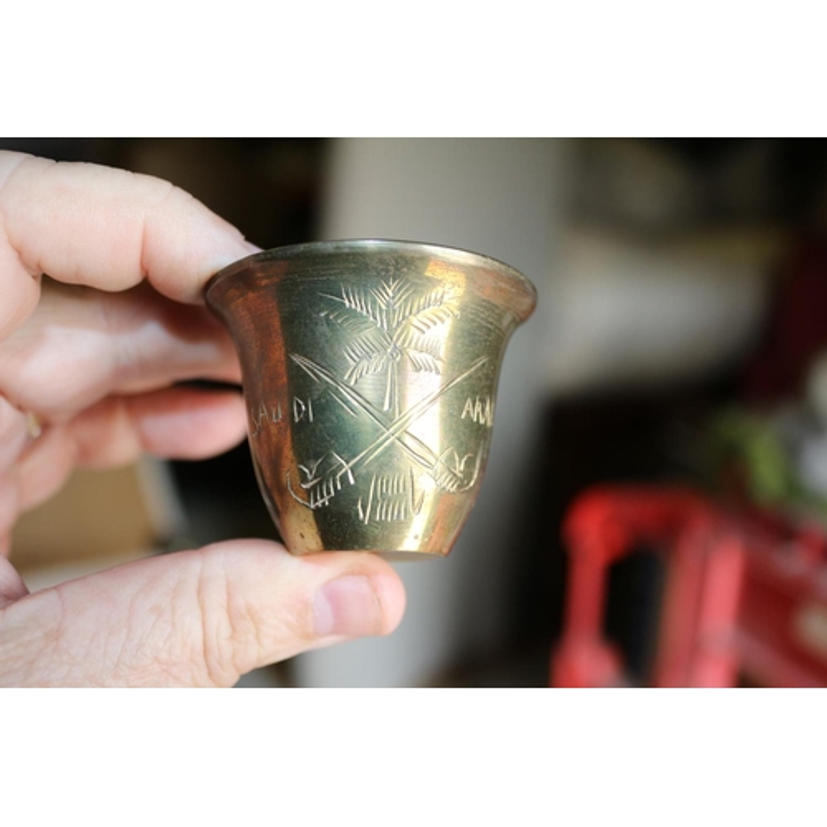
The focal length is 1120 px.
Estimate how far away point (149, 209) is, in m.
0.21
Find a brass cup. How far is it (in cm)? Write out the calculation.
Pixel: (371, 386)
Edge pixels: (368, 240), (374, 551)
Apparent size = sqrt((374 - 368)**2 + (551 - 240)**2) = 311 px
Physical size ~ 5.1 cm
Depth = focal length * physical size / apparent size = 1120 * 5.1 / 311 = 18.4 cm
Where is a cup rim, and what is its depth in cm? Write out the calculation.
Pixel: (379, 245)
Edge pixels: (214, 275), (535, 288)
Apparent size = sqrt((535 - 214)**2 + (288 - 275)**2) = 321 px
Physical size ~ 5.1 cm
Depth = focal length * physical size / apparent size = 1120 * 5.1 / 321 = 17.8 cm
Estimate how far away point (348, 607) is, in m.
0.20
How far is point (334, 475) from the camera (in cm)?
18.4
